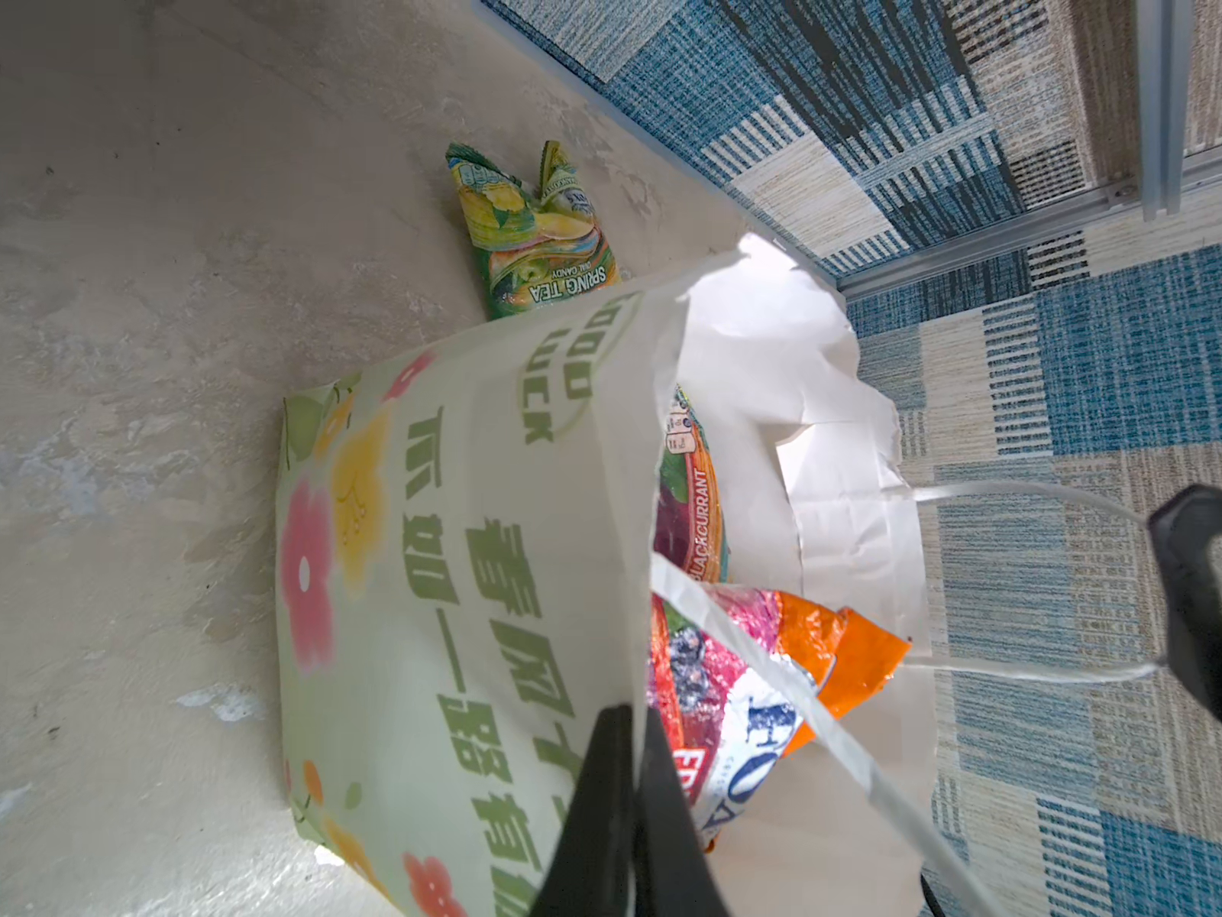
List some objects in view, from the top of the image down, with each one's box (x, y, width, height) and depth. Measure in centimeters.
1. green yellow candy packet: [446, 141, 173, 177]; 37.0 cm
2. red orange snack packet: [648, 584, 262, 259]; 15.6 cm

